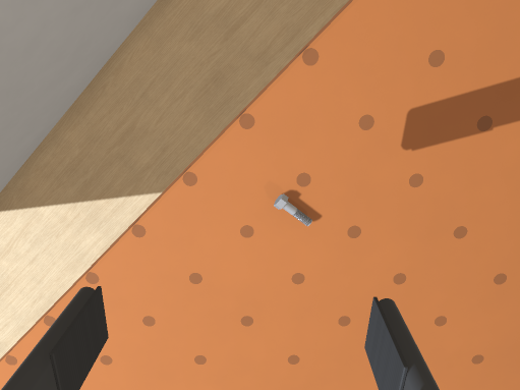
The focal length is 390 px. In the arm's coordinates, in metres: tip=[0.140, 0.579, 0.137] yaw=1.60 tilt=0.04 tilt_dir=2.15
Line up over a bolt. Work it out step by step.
Bolt: at (291, 210)
Spot straight below the gripper: (243, 200)
Offset right in the picture: about 0.032 m
Offset up in the picture: about -0.003 m
Picture right, in the arm's axes = (cos(yaw), sin(yaw)) = (cos(1.60), sin(1.60)) = (-0.029, 1.000)
Picture up, in the arm's axes = (-sin(yaw), cos(yaw)) = (-1.000, -0.029)
Move = offset right * picture right + offset up * picture up = 0.032 * (-0.029, 1.000) + (-0.003) * (-1.000, -0.029) = (0.002, 0.032) m
Target = tip + move = (0.140, 0.579) + (0.002, 0.032) = (0.142, 0.611) m
Length of the move = sqrt(0.002^2 + 0.032^2) = 0.032 m
Lined up before the move (within 0.02 m)? 0.032 >= 0.02, so no
